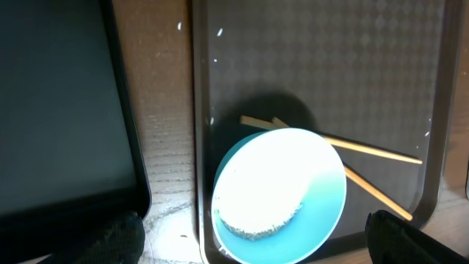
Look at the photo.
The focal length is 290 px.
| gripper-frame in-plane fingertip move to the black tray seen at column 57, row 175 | 14.8 cm left, then 5.7 cm down |
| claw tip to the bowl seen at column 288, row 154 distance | 18.0 cm |
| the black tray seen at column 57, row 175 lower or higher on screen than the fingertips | higher |
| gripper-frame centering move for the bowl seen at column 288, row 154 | 3.3 cm right, then 7.3 cm down |
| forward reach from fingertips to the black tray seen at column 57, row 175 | 10.5 cm |
